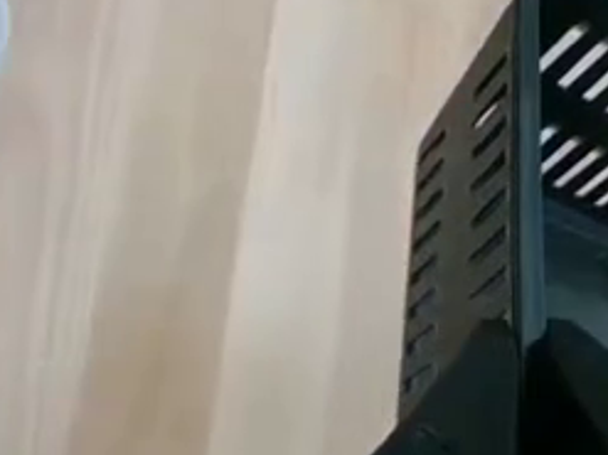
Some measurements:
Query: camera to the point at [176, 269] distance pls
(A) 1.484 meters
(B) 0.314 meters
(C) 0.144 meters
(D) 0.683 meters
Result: (B)
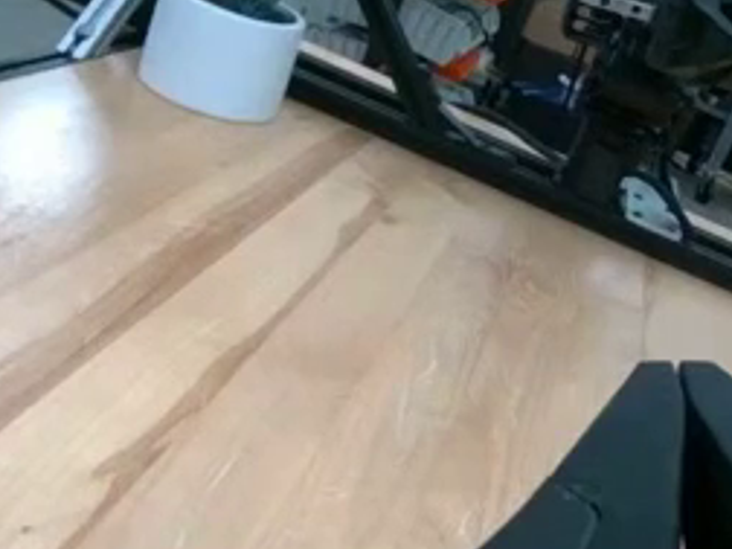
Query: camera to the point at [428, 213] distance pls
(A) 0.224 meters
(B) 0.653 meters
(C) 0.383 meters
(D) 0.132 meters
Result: (B)
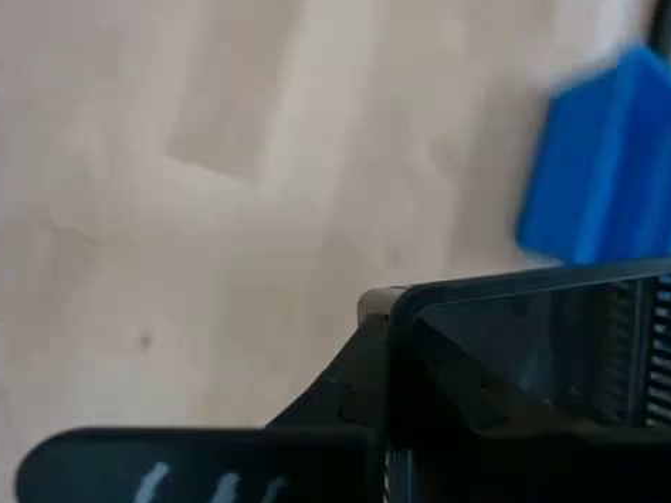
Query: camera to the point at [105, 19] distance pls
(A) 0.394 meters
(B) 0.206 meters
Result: (B)
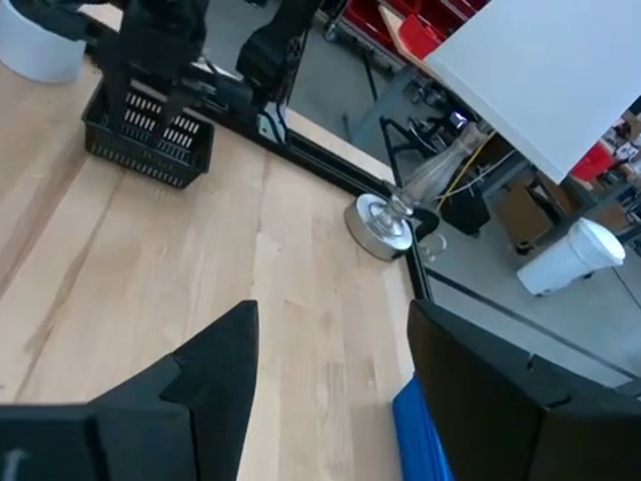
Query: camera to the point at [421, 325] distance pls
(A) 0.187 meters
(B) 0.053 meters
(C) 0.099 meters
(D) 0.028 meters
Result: (C)
